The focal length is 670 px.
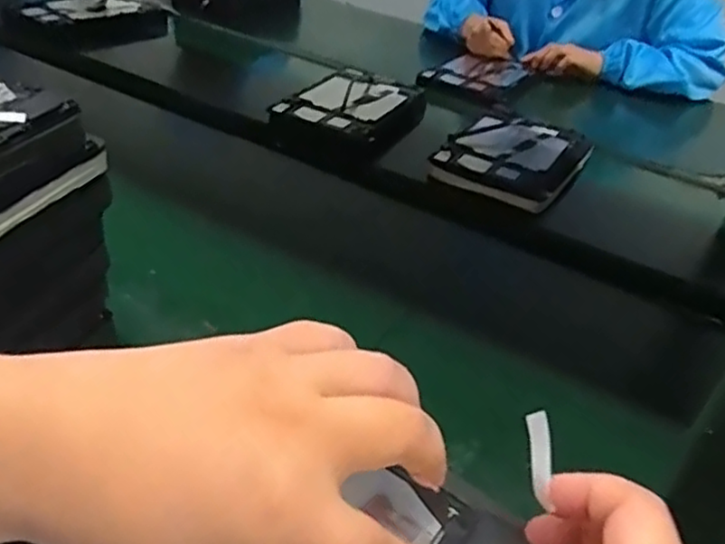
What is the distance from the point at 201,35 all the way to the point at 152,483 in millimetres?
1352

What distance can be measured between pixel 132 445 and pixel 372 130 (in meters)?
0.771

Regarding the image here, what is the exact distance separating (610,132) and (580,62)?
0.516 feet

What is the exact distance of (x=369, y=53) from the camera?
2.036 meters

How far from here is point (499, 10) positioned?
1.418 metres

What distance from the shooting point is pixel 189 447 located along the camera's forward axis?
190 millimetres

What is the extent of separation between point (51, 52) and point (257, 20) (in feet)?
1.409

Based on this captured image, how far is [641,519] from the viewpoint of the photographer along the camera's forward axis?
207 mm

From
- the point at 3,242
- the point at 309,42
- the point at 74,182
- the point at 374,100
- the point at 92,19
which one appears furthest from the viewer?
the point at 309,42

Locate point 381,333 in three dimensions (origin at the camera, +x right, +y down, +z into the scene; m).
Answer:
(0.016, 0.055, 0.591)

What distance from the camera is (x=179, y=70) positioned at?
1.471 meters

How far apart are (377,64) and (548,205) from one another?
1.383 metres

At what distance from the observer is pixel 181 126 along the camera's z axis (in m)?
0.941

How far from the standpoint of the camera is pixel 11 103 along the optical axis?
40.0 centimetres

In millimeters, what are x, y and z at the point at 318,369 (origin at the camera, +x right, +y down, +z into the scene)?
(-14, 31, 214)

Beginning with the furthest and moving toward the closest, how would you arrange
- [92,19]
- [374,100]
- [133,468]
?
1. [92,19]
2. [374,100]
3. [133,468]

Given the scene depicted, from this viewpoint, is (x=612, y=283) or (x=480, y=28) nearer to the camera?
(x=612, y=283)

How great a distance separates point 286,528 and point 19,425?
0.080 metres

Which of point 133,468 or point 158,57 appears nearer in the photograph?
point 133,468

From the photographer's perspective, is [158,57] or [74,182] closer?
[74,182]

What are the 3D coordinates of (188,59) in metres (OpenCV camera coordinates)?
(-0.375, -0.459, 1.438)

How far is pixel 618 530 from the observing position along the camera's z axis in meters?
0.207

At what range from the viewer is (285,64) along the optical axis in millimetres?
2042
